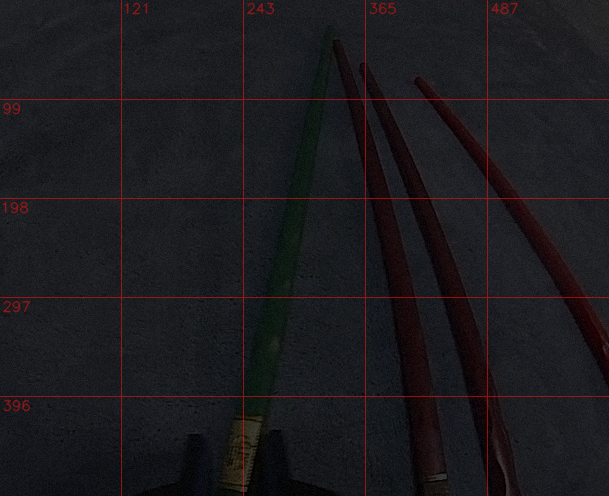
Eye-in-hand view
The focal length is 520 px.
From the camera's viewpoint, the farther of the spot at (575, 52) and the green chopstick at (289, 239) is the spot at (575, 52).
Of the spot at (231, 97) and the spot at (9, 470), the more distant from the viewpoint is the spot at (231, 97).
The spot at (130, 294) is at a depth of 143 millimeters.
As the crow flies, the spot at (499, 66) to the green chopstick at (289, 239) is 179 millimeters.
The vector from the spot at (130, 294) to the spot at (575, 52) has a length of 317 millimeters.
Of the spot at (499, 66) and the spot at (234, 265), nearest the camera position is the spot at (234, 265).
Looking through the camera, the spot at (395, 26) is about 267 millimeters away.
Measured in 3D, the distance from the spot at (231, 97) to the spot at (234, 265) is 85 millimeters.
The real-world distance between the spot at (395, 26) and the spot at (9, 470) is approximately 272 millimeters.
